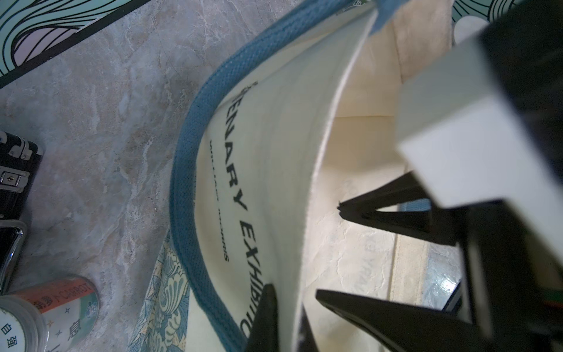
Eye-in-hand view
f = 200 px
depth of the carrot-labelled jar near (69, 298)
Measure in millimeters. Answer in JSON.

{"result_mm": 227}

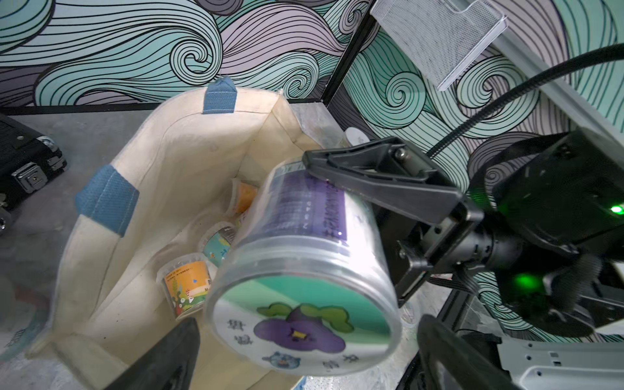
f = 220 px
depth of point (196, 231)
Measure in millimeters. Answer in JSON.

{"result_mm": 389}

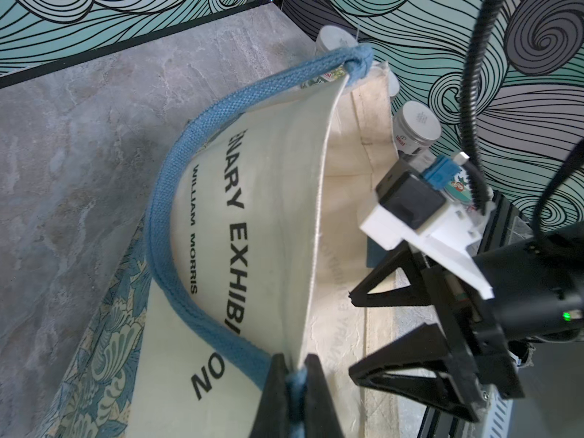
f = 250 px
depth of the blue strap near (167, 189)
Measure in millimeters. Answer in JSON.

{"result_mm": 174}

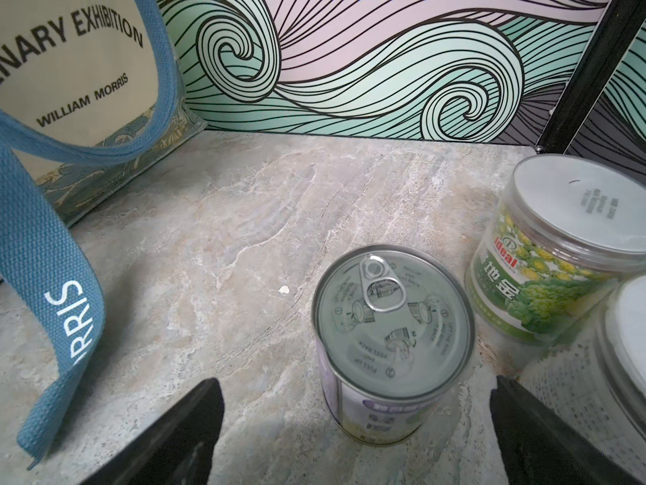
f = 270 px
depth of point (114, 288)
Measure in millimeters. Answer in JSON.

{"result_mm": 236}

